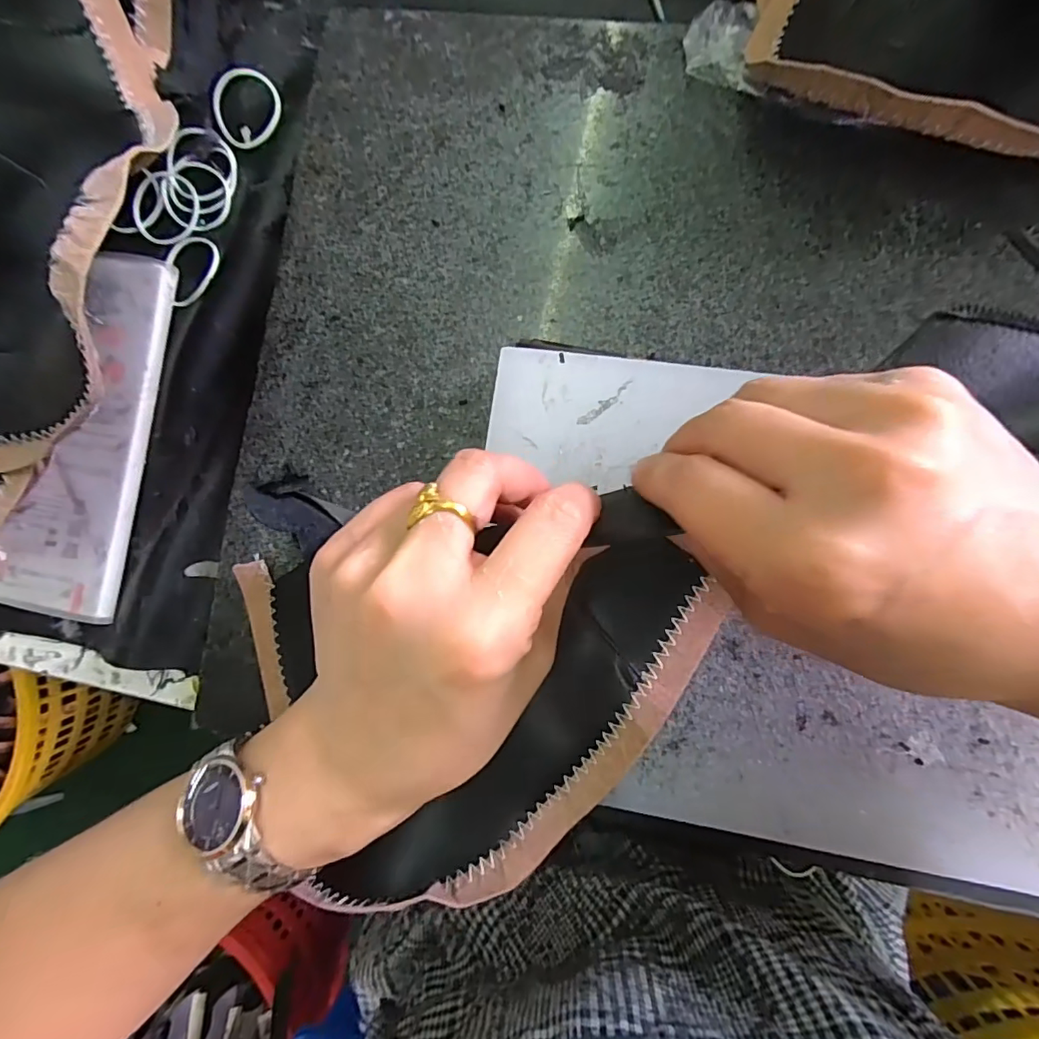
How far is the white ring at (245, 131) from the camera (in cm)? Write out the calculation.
Edge pixels: (246, 67), (246, 151)
Real size ~ 4.9 cm
Apparent size = 151 - 67 = 84 px
Focal length ~ 530 px
Distance from the camera = focal length * real size / apparent size = 530 * 4.9 / 84 = 30.9 cm
